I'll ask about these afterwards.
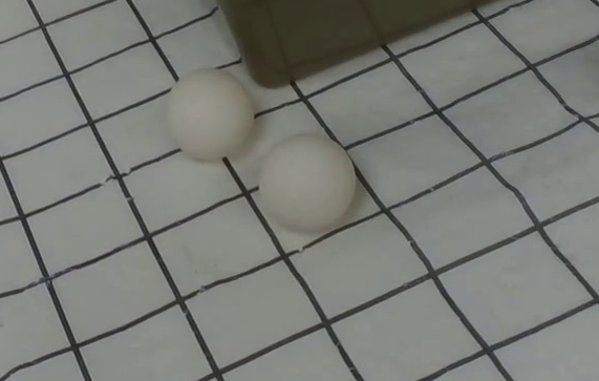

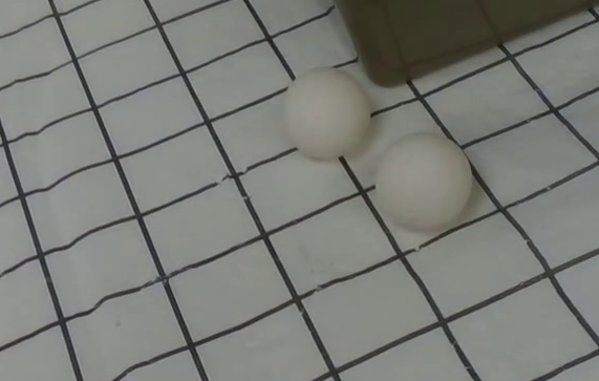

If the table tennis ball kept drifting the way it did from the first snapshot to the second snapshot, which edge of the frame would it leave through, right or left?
right

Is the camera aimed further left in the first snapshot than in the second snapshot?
no

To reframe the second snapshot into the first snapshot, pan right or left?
right

